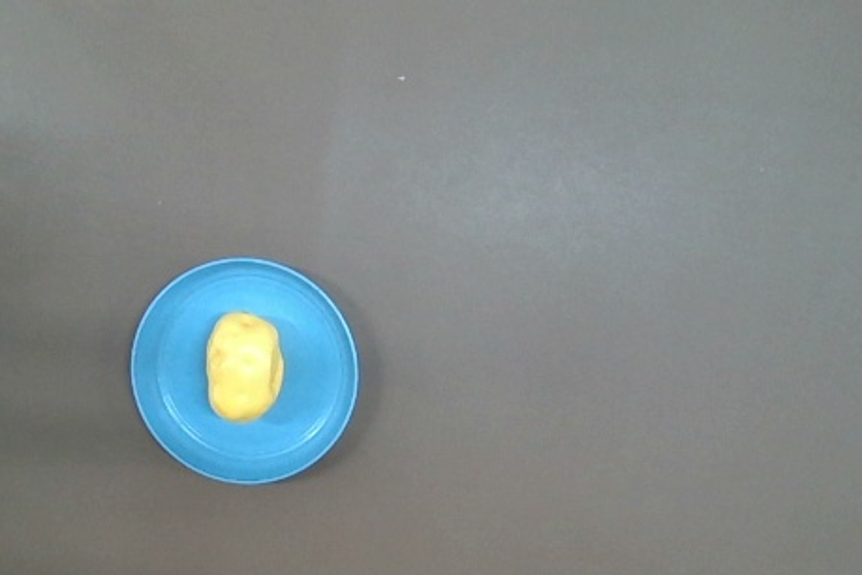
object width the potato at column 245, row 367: 0.063 metres
